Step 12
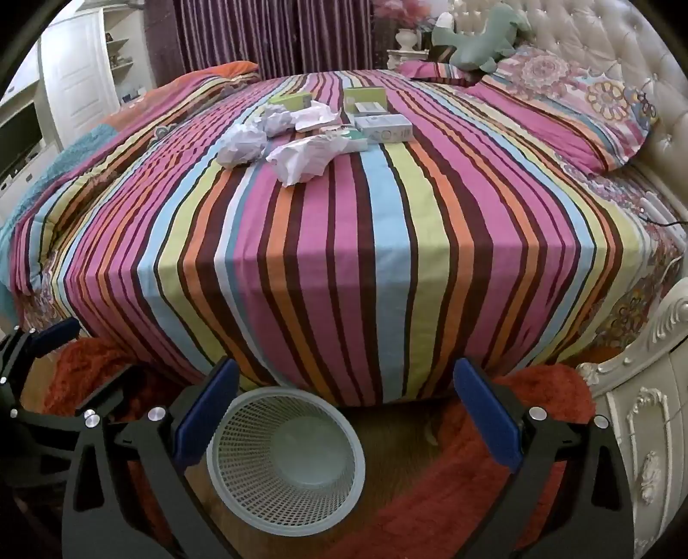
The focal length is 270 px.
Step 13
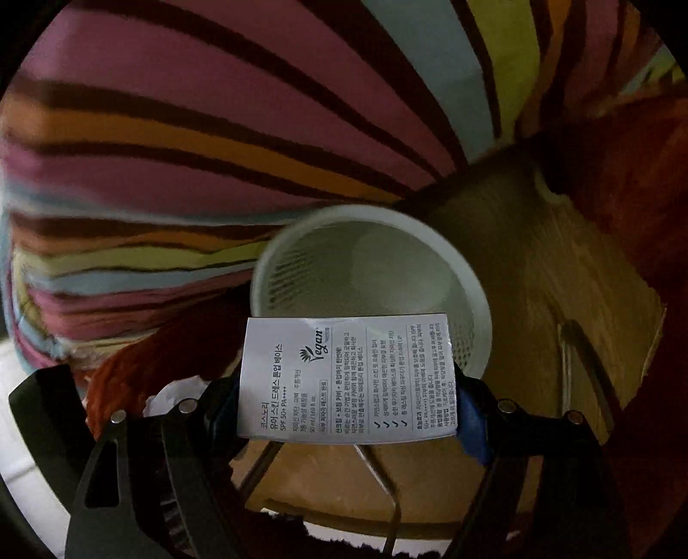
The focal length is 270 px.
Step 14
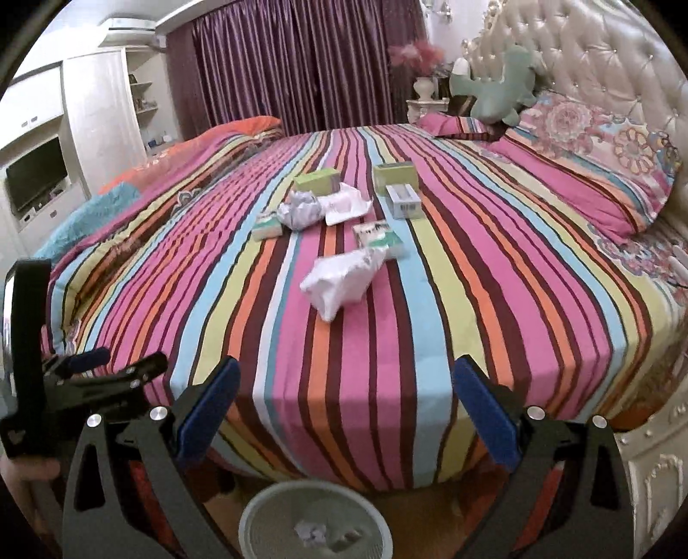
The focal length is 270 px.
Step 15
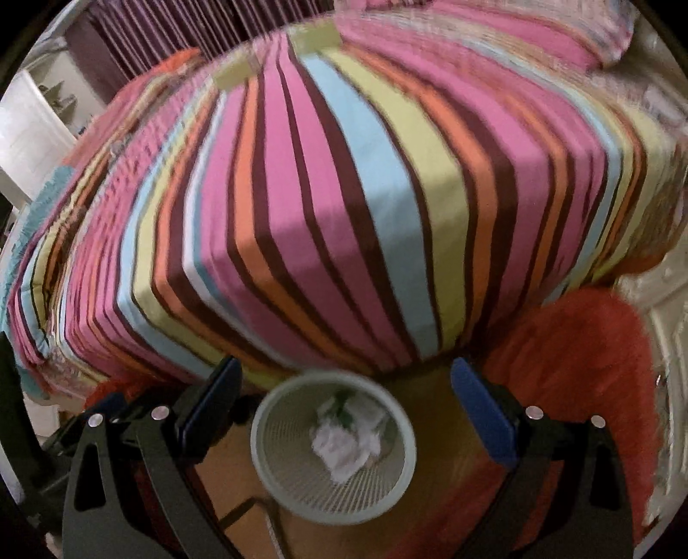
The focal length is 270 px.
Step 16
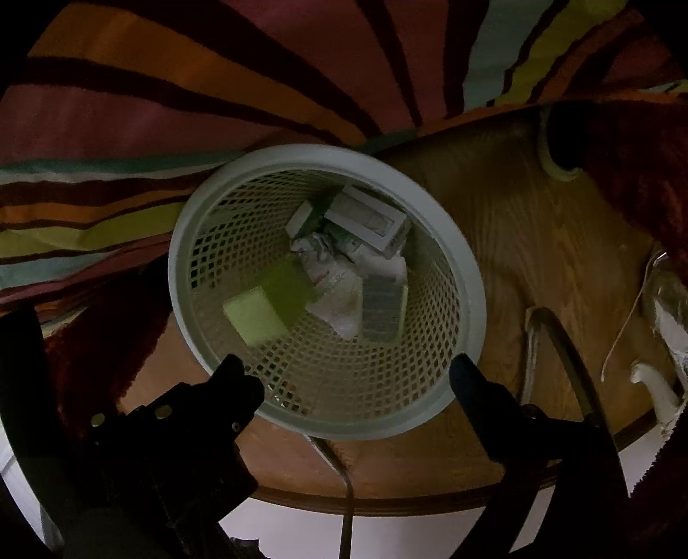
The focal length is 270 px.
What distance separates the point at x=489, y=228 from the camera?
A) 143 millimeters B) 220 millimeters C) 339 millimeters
C)

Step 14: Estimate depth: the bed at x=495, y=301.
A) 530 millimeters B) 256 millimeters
B)

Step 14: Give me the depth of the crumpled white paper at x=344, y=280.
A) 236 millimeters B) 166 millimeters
A)

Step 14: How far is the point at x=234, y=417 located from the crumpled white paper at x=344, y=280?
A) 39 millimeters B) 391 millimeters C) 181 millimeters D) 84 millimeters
C)

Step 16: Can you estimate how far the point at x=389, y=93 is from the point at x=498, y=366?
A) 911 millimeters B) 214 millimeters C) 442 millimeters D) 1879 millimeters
C)

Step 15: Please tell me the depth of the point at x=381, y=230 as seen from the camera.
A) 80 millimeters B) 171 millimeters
B)

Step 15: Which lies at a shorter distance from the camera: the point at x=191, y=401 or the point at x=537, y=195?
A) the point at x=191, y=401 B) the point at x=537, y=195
A)

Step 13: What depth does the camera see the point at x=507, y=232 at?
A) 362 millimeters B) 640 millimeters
A)

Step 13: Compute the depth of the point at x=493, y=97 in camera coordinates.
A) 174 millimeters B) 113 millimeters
B)

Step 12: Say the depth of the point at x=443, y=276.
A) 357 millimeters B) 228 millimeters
B)

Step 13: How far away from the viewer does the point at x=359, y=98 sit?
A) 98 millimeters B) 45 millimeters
A)

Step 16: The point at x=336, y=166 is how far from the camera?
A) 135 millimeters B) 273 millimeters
A)

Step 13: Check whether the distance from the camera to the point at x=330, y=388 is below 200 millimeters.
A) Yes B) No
A)

